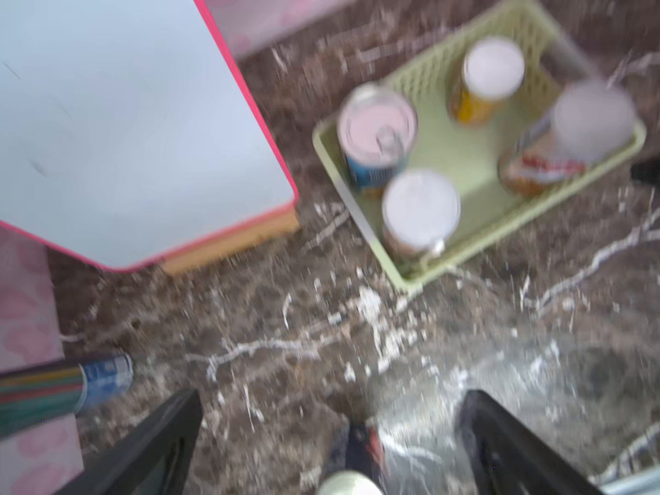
I'd like the distance from the camera to pixel column 265, row 203.
a) 13.4 inches
b) 9.2 inches
a)
I'd like the distance from the camera to pixel column 74, row 404.
a) 13.0 inches
b) 7.3 inches
a)
I'd like the distance from the camera to pixel column 423, row 460.
a) 13.6 inches
b) 8.3 inches
a)
I'd like the distance from the camera to pixel column 253, row 423.
a) 15.0 inches
b) 22.5 inches
a)
I'd like the distance from the camera to pixel column 415, row 88.
a) 8.9 inches
b) 14.3 inches
b)
I'd like the distance from the camera to pixel column 245, row 227.
a) 22.0 inches
b) 14.4 inches
c) 6.1 inches
d) 9.4 inches
b)
How much is the distance from pixel column 423, row 460 to pixel column 245, row 227?
a) 8.6 inches
b) 14.0 inches
c) 23.0 inches
b)
Pixel column 253, row 423 from pixel column 265, row 203, distance?
a) 23.6 inches
b) 11.1 inches
b)
